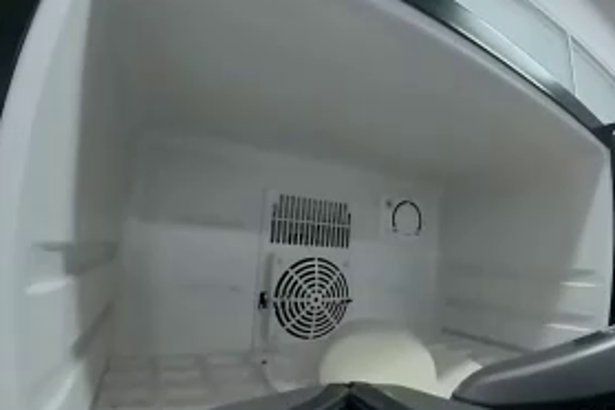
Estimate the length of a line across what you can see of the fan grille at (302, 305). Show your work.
True size: about 8.1 cm
Edges: (281, 327), (340, 268)
Size in pixels = sqrt((340 - 281)^2 + (327 - 268)^2) = 83 px
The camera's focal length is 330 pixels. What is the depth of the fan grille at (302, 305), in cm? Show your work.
Depth = focal length * true size / size in pixels = 330 * 8.1 / 83 = 32.2 cm
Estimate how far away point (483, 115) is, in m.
0.203
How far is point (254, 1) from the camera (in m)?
0.111
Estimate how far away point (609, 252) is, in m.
0.241
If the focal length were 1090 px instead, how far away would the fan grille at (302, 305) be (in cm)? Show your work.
Depth = focal length * true size / size in pixels = 1090 * 8.1 / 83 = 106.4 cm
